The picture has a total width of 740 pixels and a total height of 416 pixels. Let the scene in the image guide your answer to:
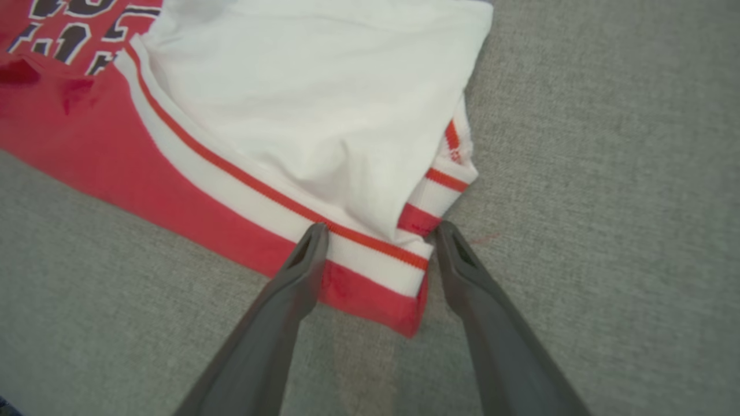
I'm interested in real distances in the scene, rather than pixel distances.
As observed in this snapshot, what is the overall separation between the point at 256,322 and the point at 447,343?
57mm

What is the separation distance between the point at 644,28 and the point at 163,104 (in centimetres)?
20.0

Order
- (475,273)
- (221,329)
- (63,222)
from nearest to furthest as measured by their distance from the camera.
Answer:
(475,273), (221,329), (63,222)

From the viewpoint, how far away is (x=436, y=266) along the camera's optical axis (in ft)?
0.314

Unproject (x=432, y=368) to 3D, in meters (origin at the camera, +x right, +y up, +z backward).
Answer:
(0.019, -0.049, -0.086)

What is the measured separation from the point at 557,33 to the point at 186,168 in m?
0.159

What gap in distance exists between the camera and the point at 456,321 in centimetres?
8.8

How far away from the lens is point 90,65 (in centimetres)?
14.1

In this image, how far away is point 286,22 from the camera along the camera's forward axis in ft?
0.392

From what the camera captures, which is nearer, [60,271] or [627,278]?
[627,278]

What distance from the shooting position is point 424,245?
9.1 cm

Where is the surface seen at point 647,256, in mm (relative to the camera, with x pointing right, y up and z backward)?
(87, -16, -86)

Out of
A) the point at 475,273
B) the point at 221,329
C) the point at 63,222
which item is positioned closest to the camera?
the point at 475,273

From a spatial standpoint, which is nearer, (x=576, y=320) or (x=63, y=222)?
(x=576, y=320)

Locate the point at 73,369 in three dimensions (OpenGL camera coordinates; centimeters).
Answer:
(-12.4, -6.8, -11.1)

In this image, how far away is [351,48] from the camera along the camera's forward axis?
112 millimetres

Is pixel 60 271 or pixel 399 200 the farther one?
pixel 60 271

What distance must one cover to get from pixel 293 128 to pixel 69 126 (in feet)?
0.388

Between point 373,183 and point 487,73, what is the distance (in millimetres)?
67

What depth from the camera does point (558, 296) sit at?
0.086 m

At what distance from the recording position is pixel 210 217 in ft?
0.359

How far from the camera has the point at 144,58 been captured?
0.385 feet

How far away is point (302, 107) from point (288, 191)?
0.107 feet
